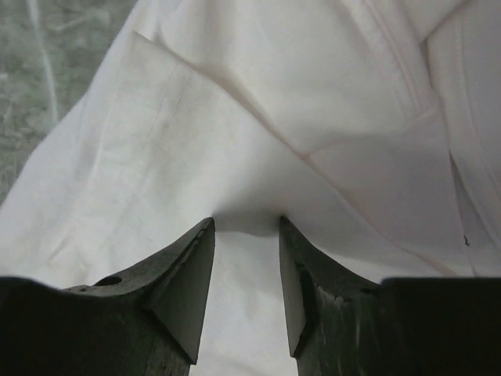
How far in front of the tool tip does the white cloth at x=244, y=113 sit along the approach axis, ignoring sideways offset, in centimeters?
Estimated 3.0 cm.
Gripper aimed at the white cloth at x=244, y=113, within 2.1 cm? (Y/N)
N.
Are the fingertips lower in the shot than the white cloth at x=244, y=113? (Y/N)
Y.
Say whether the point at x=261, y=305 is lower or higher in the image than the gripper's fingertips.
In the image, the point at x=261, y=305 appears lower than the gripper's fingertips.
